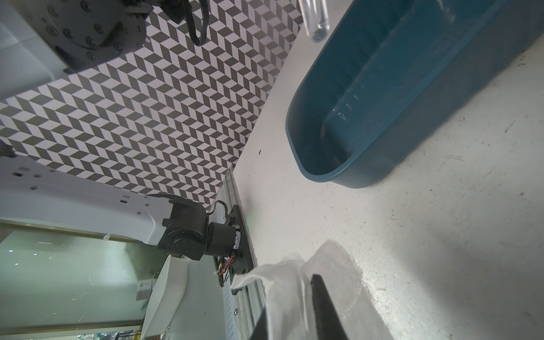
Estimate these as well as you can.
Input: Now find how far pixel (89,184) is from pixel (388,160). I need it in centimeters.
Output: 38.5 cm.
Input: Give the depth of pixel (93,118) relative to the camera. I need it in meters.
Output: 0.467 m.
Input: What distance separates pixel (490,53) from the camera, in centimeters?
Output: 12.4 cm.
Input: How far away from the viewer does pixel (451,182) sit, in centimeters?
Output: 14.6 cm.
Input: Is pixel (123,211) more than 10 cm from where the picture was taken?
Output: Yep.
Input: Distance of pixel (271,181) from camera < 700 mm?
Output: Yep.
